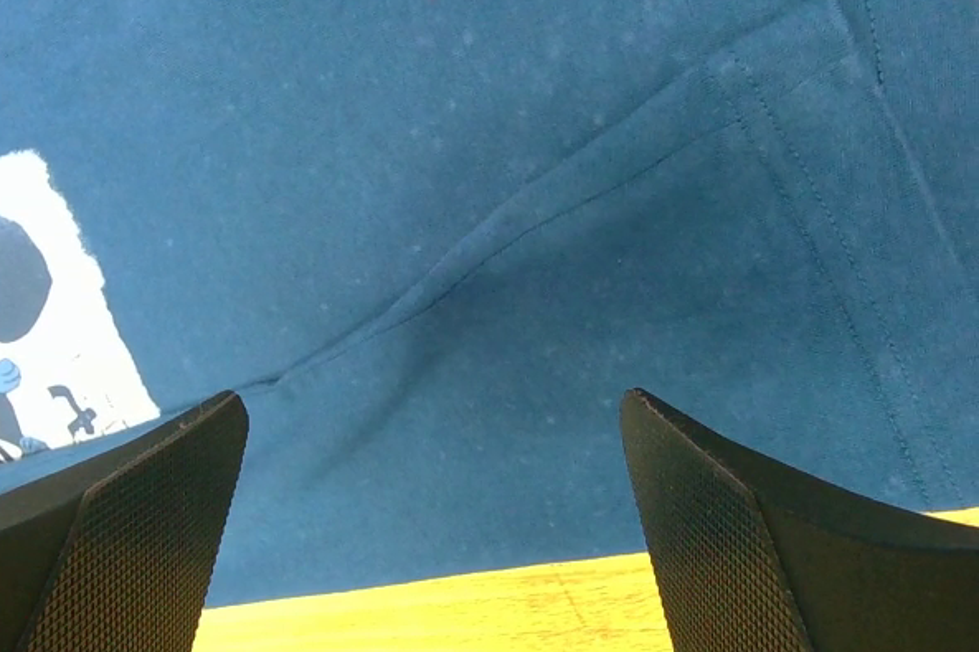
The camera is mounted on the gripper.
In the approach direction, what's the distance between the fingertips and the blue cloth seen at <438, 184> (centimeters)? 6.6 centimetres in the pointing direction.
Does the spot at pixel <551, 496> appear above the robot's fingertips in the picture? No.
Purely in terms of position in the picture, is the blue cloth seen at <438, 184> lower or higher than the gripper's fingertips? In the picture, the blue cloth seen at <438, 184> appears higher than the gripper's fingertips.
